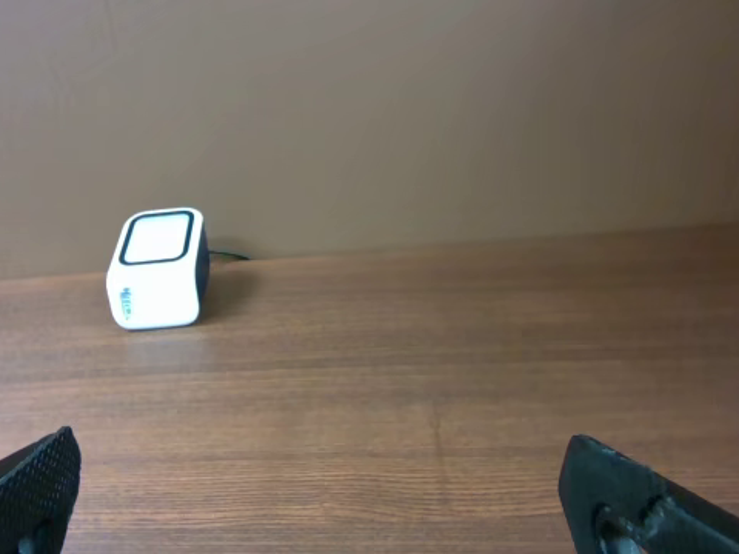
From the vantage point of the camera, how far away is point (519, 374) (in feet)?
1.33

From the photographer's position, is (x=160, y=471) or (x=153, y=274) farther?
(x=153, y=274)

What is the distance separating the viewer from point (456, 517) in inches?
11.49

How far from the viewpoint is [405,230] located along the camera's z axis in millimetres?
630

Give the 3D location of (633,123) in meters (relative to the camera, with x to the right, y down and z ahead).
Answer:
(0.296, -0.173, 0.591)

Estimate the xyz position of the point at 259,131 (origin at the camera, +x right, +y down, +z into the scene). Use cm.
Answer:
(-12.7, -16.7, 56.2)

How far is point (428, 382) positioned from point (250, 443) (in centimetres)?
14.5

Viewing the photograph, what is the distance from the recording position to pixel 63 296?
567 millimetres

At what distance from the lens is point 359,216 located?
2.027 feet

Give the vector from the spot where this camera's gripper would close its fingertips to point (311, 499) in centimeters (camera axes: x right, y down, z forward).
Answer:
(-2.6, 10.2, 21.0)

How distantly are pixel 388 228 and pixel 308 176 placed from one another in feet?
0.39

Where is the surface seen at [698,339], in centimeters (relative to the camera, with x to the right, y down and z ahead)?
(27.1, 5.2, 44.1)

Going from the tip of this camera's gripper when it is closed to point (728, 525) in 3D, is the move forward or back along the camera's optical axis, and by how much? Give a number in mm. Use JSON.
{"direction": "back", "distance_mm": 28}

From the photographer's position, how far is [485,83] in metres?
0.56

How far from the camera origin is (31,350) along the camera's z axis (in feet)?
1.52

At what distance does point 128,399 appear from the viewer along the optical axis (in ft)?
1.29

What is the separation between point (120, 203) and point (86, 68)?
0.513ft

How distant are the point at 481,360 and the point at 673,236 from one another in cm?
35.8

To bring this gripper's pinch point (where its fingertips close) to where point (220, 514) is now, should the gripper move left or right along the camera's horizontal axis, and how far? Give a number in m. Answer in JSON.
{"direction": "left", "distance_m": 0.080}

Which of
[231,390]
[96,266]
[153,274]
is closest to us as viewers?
[231,390]

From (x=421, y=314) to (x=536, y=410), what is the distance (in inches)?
5.97

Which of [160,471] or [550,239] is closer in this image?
[160,471]

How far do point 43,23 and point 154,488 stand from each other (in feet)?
1.61

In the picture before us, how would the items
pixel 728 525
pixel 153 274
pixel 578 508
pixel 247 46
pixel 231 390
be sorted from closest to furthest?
1. pixel 728 525
2. pixel 578 508
3. pixel 231 390
4. pixel 153 274
5. pixel 247 46

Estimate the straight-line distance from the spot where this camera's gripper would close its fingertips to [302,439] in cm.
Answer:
27.0

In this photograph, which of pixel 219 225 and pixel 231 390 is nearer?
pixel 231 390

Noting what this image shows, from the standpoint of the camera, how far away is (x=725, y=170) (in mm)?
624
